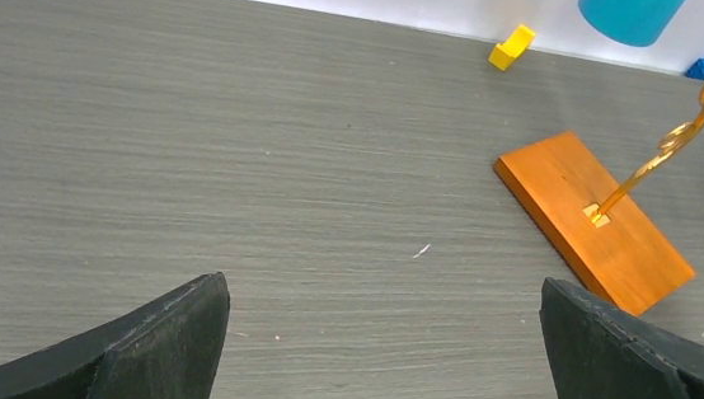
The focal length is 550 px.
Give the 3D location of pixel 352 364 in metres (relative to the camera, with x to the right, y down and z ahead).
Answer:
(0.001, 0.133, 0.439)

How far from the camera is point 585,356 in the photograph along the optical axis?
11.1 centimetres

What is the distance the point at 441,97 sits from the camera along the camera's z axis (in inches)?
25.49

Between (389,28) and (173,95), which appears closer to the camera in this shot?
(173,95)

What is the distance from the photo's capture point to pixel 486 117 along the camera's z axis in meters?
0.644

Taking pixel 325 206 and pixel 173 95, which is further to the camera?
pixel 173 95

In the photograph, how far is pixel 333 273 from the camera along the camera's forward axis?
482 millimetres

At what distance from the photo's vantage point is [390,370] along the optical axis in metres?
0.443

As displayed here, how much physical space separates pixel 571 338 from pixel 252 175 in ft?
1.410

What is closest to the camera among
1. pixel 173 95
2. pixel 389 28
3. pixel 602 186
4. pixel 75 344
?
pixel 75 344

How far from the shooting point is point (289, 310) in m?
0.454

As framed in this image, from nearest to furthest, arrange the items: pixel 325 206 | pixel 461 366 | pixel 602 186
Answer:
pixel 461 366, pixel 325 206, pixel 602 186

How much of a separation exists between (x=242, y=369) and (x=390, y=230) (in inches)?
7.37

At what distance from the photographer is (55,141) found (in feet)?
1.629

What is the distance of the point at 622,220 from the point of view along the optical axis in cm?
56.9

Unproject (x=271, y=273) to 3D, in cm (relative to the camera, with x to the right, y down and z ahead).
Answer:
(-6.7, 6.3, 46.9)

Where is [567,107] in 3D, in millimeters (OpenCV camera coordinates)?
(278, -119, 692)

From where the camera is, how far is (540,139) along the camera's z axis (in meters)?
0.645

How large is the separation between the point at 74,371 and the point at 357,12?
0.673 metres

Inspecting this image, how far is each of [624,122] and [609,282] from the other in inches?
11.15

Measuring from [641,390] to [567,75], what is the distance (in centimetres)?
72.0

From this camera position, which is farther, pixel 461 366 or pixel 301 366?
pixel 461 366

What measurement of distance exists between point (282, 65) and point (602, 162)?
0.395 meters
